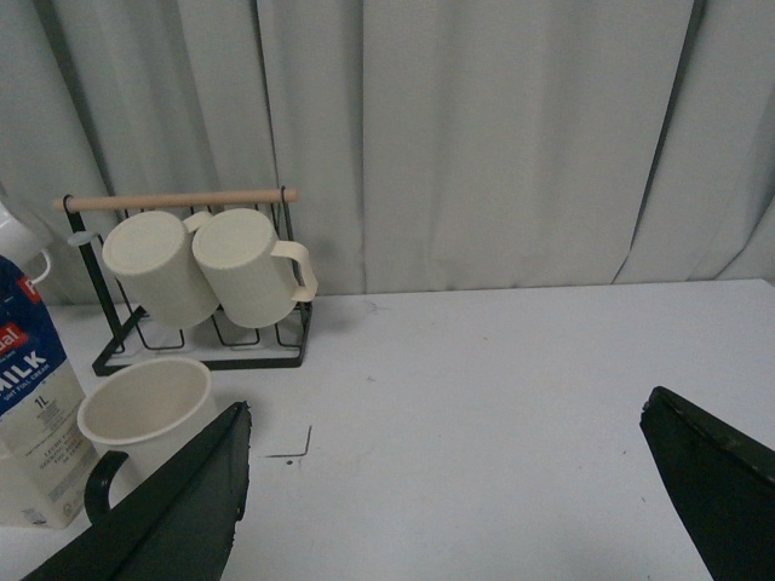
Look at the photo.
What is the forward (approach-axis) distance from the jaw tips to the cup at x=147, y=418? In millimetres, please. 225 mm
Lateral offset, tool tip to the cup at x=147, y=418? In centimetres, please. 21.5 cm left
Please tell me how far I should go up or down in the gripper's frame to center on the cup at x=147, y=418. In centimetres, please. 22.5 cm down
